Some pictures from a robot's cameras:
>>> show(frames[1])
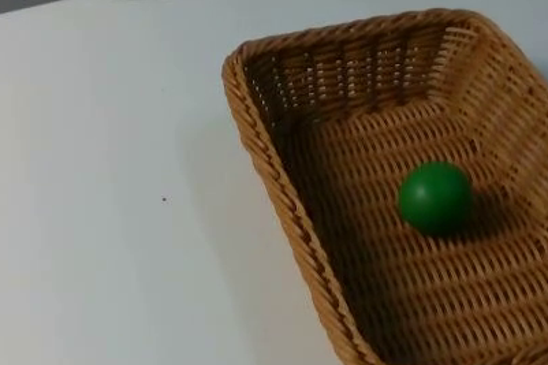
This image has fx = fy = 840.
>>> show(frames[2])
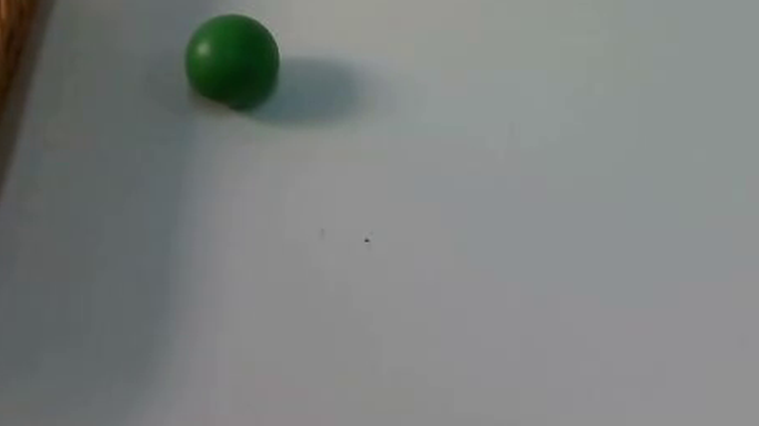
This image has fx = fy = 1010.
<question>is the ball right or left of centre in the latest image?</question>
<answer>left</answer>
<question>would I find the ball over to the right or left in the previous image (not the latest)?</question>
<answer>right</answer>
